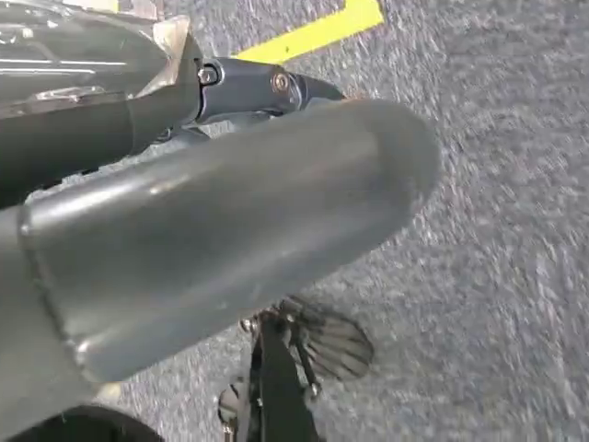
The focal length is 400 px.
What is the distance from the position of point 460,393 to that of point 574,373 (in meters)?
0.041

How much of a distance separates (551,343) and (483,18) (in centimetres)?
12.9

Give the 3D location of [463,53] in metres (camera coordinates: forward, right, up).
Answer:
(0.164, 0.068, 0.068)

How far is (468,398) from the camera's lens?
0.544 ft

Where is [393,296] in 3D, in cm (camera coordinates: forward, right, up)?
(17.6, 4.3, -3.3)

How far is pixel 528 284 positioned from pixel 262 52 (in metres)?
0.157

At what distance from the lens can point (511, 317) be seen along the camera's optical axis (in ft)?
0.525

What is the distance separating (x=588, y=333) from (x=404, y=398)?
2.92 inches

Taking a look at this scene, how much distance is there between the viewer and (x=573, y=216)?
152 mm

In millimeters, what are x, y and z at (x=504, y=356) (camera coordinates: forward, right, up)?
(161, 83, -54)

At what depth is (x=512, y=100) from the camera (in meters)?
0.158

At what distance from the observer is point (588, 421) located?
0.152 meters

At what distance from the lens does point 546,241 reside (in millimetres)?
155

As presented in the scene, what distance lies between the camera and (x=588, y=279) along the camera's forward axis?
0.151 meters

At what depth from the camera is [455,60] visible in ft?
0.541

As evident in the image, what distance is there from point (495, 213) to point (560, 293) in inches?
1.46

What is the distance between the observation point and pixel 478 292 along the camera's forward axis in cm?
16.4

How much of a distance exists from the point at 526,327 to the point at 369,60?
12.8 centimetres
